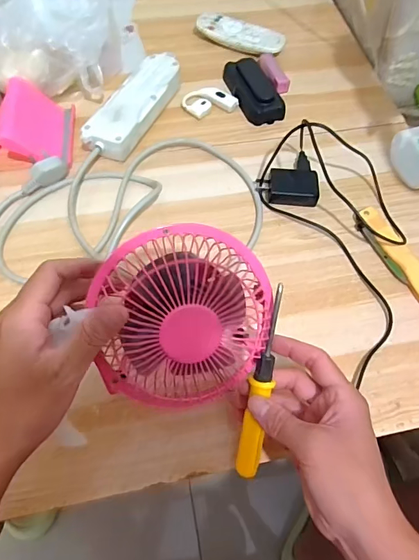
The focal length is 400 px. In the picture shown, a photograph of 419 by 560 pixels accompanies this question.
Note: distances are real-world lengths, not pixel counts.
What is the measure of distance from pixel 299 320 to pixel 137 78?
1.167 ft

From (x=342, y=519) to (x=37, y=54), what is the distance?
0.52 m

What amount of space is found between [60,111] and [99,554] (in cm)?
108.8

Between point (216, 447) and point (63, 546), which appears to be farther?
point (63, 546)

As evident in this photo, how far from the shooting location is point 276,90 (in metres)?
0.53

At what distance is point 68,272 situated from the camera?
0.865ft

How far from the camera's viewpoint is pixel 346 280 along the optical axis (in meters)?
0.41

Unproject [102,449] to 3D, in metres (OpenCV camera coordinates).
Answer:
(-0.088, 0.138, 0.327)

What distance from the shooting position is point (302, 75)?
0.57 m

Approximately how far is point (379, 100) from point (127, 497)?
113.5cm

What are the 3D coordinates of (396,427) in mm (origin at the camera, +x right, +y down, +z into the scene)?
(163, 129, 349)

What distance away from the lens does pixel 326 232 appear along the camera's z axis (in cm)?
43.4

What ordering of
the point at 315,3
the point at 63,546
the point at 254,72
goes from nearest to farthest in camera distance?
1. the point at 254,72
2. the point at 315,3
3. the point at 63,546

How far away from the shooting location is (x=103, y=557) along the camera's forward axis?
3.451 feet

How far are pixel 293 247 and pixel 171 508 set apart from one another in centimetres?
104.4

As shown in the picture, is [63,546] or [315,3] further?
[63,546]

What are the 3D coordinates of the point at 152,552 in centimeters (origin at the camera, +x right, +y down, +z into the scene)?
(-15.8, 75.9, 111.8)

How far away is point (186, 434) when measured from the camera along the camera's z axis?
1.110ft

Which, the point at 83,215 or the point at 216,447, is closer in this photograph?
the point at 216,447

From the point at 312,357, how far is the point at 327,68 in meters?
0.47

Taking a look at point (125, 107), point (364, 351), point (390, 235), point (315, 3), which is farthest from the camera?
point (315, 3)

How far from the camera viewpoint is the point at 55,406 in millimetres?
228

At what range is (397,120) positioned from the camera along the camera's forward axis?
531mm
